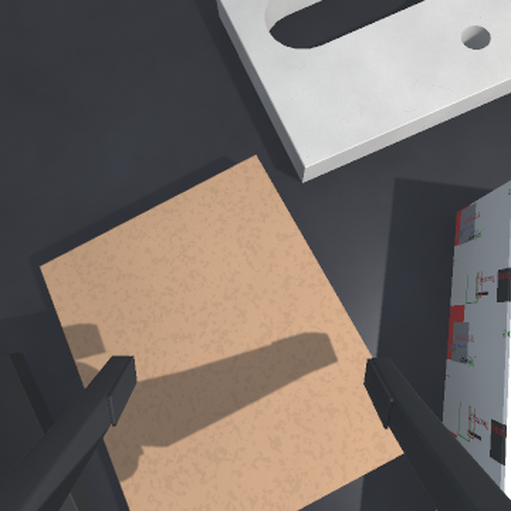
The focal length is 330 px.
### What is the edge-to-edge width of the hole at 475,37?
1.5 centimetres

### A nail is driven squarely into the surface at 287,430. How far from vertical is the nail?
0 deg

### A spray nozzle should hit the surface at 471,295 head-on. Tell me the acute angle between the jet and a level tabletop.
0 deg

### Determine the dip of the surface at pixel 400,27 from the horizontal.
0 deg

